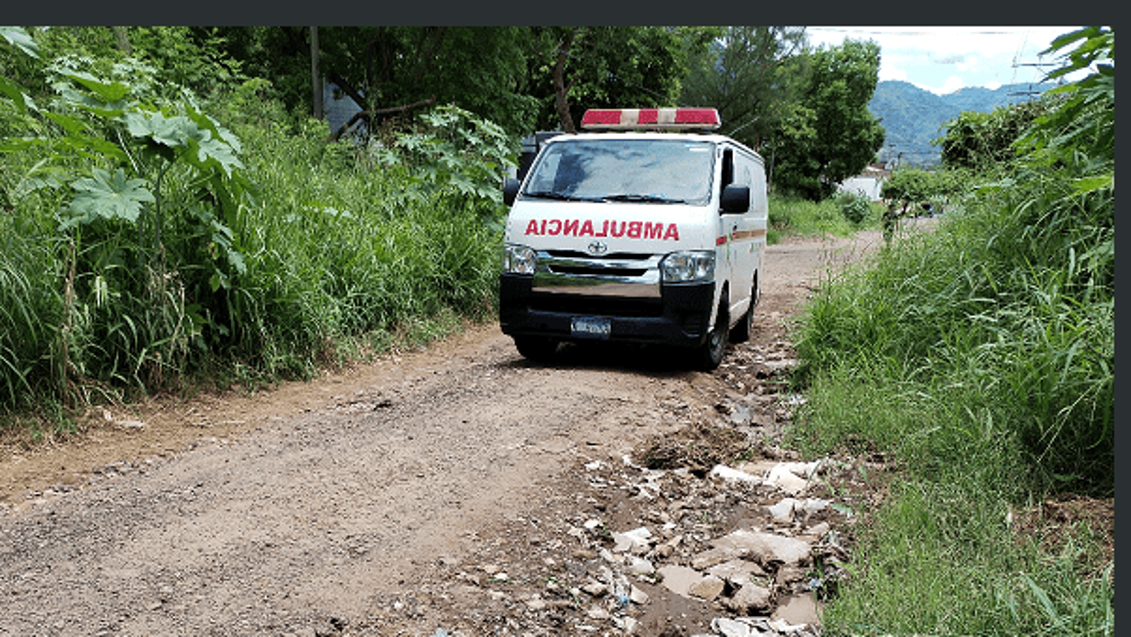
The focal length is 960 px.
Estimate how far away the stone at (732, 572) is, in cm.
446.9
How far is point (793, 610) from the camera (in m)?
4.164
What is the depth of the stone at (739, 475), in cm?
582.0
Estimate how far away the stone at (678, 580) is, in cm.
444.5
